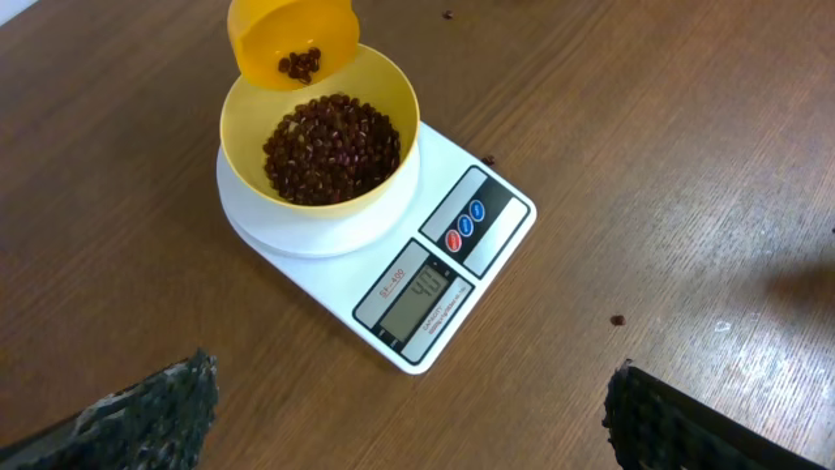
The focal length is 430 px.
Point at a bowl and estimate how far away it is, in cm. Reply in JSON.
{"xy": [369, 80], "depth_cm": 28.7}
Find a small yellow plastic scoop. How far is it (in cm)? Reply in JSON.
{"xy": [277, 26], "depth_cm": 19.8}
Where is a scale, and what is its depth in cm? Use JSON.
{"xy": [398, 265], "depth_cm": 29.1}
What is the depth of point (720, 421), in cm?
6.9
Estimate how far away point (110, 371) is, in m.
0.287
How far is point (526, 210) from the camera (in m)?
0.312
